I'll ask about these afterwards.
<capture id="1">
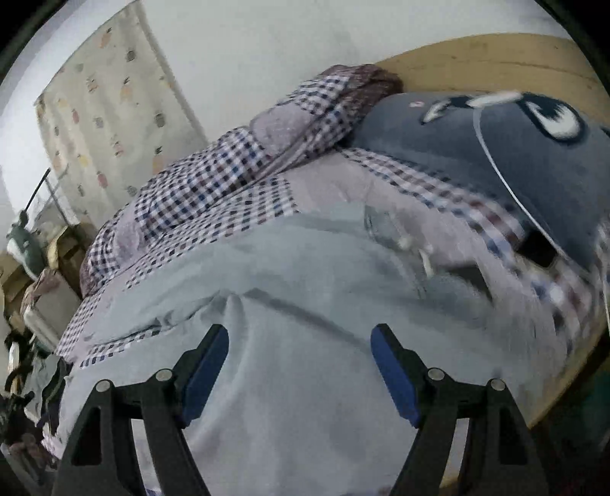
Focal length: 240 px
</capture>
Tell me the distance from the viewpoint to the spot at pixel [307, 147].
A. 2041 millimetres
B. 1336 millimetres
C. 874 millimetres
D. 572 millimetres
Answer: C. 874 millimetres
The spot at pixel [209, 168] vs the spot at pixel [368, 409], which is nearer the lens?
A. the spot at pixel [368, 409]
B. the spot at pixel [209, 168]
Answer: A. the spot at pixel [368, 409]
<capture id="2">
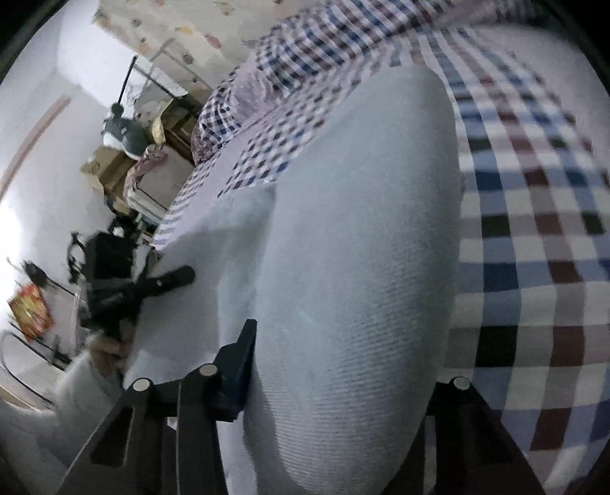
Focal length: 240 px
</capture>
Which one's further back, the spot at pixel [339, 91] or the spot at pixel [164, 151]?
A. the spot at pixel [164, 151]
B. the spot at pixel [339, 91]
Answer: A. the spot at pixel [164, 151]
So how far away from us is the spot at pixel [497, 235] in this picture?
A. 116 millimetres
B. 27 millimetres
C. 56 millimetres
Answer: A. 116 millimetres
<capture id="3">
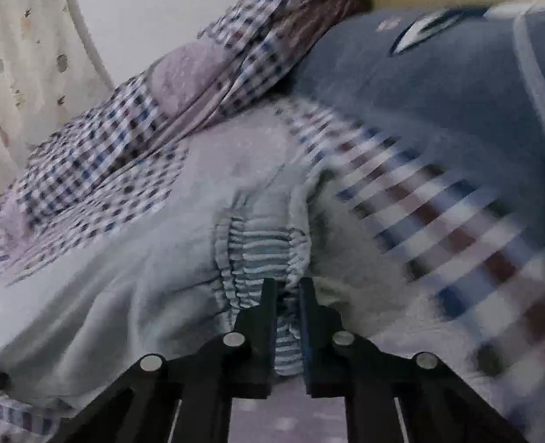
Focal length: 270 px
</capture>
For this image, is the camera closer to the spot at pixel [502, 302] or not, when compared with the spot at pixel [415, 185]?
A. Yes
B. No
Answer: A. Yes
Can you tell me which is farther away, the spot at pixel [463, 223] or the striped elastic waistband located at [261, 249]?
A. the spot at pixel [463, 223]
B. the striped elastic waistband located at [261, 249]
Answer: A. the spot at pixel [463, 223]
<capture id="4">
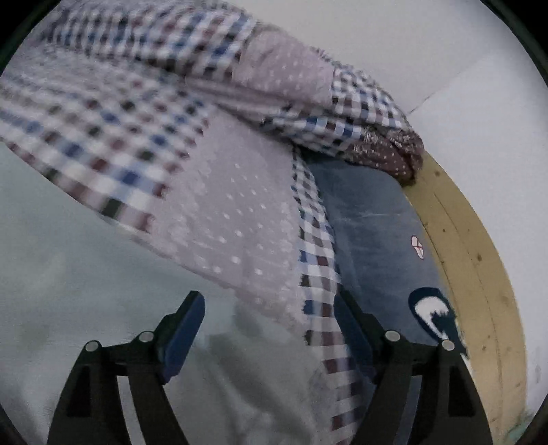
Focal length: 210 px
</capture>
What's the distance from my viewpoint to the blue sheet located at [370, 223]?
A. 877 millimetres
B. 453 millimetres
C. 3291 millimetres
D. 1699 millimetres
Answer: B. 453 millimetres
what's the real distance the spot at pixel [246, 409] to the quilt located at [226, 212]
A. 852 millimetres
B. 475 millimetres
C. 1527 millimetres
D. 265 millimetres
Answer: D. 265 millimetres
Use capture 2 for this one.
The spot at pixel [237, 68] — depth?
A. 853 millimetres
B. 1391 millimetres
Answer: A. 853 millimetres
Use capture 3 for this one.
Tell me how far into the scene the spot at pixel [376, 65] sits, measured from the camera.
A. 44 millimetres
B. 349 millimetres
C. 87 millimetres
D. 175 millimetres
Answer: B. 349 millimetres
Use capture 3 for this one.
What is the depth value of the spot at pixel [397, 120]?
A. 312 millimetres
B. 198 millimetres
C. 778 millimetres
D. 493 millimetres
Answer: A. 312 millimetres
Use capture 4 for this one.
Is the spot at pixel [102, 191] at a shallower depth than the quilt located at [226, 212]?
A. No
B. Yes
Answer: B. Yes
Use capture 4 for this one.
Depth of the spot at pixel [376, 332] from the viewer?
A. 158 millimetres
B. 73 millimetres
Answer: B. 73 millimetres
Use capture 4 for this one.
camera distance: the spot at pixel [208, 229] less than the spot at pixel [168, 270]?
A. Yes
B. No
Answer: B. No
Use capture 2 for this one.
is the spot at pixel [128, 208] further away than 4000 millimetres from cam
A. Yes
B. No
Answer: B. No
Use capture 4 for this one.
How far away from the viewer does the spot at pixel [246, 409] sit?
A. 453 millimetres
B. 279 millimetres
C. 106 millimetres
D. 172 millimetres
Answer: D. 172 millimetres
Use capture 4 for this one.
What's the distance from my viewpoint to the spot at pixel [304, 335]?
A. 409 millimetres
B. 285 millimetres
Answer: B. 285 millimetres
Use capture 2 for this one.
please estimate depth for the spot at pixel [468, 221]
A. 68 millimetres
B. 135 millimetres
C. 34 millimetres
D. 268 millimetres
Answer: B. 135 millimetres
